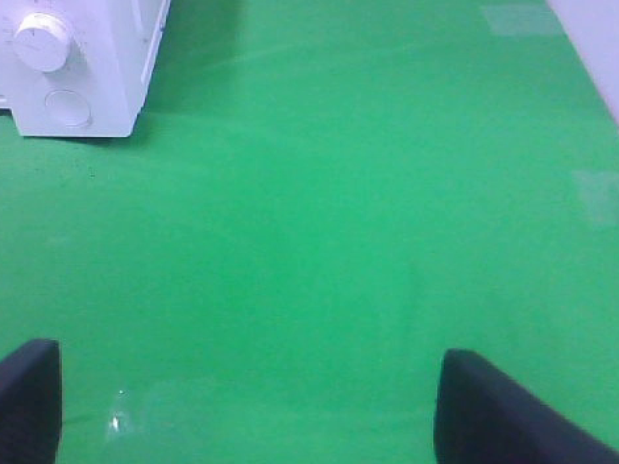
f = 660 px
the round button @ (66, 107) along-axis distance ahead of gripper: 0.40m
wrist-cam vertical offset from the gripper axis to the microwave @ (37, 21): 0.04m up
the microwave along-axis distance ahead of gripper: 0.36m
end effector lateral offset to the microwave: 0.14m to the left
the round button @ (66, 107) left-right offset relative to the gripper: 0.14m to the left
